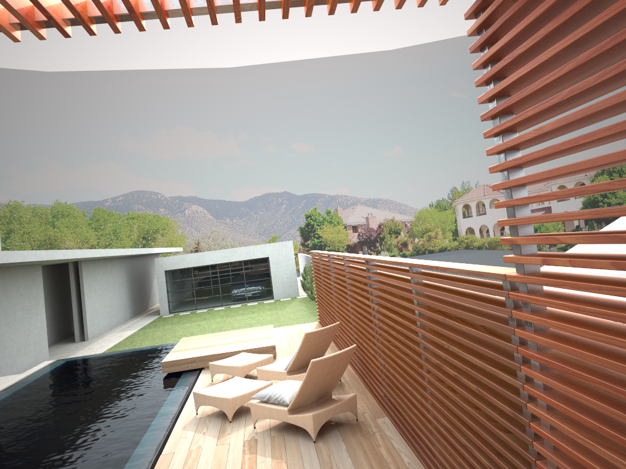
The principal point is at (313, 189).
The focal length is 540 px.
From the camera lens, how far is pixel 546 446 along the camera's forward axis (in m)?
2.42

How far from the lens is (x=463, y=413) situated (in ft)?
11.3

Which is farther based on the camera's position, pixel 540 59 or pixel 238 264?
pixel 238 264

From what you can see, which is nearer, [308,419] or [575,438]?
[575,438]

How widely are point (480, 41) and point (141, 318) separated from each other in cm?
2600

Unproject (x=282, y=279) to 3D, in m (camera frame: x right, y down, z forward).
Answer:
(-1.50, 4.48, 26.84)

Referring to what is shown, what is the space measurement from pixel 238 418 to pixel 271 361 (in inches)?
79.7

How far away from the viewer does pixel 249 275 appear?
26868 mm

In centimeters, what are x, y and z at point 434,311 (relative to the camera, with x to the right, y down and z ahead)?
(88, 88, 388)

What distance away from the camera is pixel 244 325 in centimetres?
1869

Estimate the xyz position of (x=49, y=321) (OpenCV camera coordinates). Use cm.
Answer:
(-993, 499, 2033)

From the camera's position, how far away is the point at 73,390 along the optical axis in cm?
921

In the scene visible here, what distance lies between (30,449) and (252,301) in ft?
67.3

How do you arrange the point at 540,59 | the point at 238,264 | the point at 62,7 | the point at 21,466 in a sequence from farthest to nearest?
the point at 238,264 → the point at 21,466 → the point at 62,7 → the point at 540,59

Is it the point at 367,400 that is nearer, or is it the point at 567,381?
the point at 567,381

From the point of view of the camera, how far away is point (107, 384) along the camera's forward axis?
30.7 ft

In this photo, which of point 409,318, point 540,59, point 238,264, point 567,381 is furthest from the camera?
point 238,264

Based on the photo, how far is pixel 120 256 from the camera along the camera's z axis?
874 inches

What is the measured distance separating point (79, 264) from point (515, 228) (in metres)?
20.5

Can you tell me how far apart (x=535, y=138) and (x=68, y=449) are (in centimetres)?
634

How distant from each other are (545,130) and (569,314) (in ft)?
2.62

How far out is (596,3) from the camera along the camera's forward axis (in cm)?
173

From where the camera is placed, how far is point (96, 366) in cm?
1117
